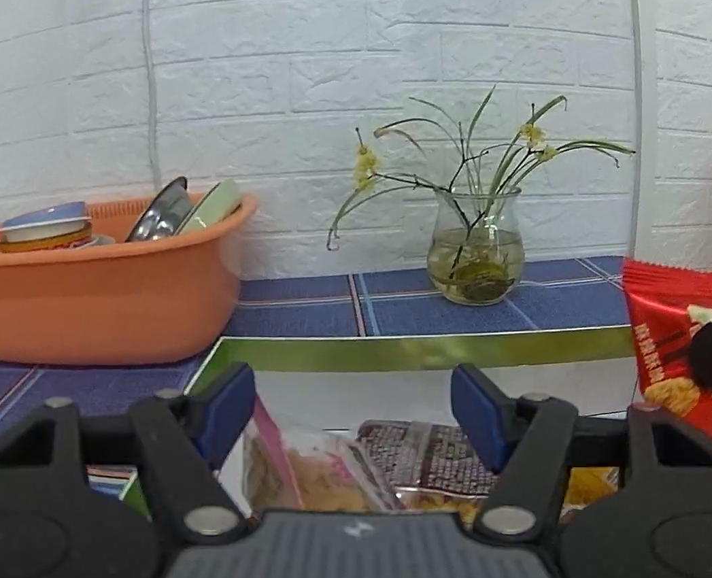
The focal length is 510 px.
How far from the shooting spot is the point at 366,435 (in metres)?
0.255

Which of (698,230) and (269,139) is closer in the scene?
(269,139)

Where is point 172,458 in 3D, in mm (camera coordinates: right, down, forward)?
(-30, 28, 76)

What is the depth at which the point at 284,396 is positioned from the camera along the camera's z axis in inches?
12.55

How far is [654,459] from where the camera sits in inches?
2.75

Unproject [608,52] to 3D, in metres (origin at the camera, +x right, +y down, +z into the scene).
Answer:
(0.353, -0.323, 0.587)

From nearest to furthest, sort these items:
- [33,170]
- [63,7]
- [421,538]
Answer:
[421,538]
[63,7]
[33,170]

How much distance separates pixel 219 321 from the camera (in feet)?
1.489

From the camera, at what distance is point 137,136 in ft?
1.919

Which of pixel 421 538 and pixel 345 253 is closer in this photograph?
pixel 421 538

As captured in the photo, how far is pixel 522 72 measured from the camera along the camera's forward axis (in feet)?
1.944

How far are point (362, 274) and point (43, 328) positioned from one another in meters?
0.398

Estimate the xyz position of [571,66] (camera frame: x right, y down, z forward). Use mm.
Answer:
(292, -295, 592)

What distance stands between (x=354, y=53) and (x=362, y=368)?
1.401 ft

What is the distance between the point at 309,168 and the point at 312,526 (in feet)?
1.926

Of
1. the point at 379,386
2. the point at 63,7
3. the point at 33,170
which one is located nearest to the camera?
the point at 379,386

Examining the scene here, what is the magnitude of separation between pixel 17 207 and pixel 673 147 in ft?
3.177

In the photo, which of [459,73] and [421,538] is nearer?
[421,538]

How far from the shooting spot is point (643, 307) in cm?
14.9

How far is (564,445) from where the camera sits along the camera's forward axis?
0.268ft

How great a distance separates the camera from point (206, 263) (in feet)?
1.340

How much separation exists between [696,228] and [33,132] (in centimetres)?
100.6

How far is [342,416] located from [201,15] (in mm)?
507
